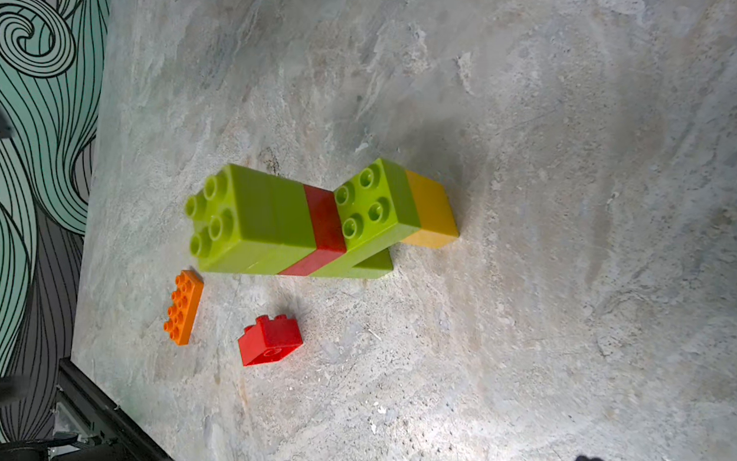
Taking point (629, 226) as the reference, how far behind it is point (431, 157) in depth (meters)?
0.063 meters.
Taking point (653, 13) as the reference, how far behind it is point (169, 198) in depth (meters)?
0.265 meters.
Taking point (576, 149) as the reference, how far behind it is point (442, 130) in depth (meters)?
0.045 meters.
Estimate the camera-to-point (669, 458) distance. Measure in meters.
0.149 meters.
